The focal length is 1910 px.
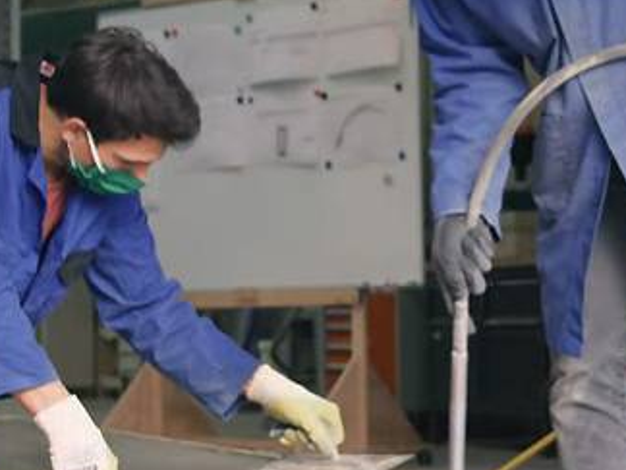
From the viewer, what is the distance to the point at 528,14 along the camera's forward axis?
9.46ft

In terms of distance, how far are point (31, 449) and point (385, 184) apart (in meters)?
2.71

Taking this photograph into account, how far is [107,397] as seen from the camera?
1133cm

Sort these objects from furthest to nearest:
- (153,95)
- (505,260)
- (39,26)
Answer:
(39,26), (505,260), (153,95)

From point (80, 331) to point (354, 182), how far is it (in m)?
5.37

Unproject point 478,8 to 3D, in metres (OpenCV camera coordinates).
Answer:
(0.26, -0.35, 2.95)

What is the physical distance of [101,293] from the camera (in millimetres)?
3121

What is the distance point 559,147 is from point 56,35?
7.98 meters

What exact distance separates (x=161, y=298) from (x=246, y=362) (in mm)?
174

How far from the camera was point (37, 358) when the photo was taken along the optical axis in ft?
8.83

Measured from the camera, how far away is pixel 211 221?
665 centimetres

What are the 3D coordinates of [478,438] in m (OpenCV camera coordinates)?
(0.73, 0.89, 8.50)

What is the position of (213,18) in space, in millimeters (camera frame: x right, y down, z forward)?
(-348, -757, 6641)

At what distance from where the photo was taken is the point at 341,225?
6.36 meters

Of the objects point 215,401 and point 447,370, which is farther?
point 447,370

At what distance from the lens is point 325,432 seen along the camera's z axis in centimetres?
307

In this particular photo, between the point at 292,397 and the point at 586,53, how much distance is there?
2.38 feet

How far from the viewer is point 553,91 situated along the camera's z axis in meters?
2.84

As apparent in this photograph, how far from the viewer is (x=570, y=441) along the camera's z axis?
113 inches

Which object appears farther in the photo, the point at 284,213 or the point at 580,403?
the point at 284,213

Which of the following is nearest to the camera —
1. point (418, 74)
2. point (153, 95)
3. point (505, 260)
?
point (153, 95)

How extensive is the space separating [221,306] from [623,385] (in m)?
3.82

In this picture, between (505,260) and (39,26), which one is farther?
(39,26)
